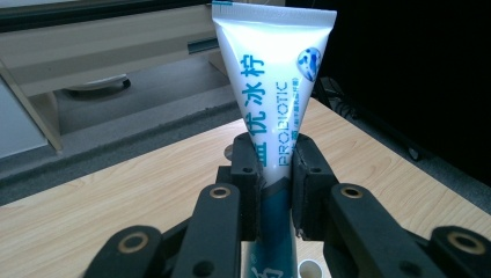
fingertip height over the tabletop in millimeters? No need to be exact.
242 mm
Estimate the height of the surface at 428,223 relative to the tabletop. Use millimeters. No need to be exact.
0 mm
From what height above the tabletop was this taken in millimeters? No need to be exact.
321 mm
